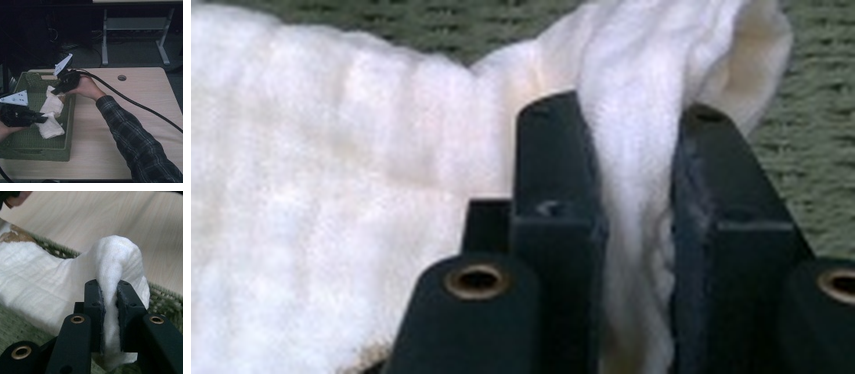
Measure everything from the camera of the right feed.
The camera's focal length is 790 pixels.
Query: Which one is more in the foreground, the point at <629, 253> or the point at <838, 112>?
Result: point at <629, 253>
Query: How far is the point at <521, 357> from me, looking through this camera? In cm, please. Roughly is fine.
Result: 6
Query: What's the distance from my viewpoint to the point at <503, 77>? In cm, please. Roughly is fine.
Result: 10
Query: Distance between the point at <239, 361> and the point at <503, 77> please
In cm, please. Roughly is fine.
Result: 4
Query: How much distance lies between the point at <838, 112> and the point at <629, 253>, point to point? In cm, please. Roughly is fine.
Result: 23
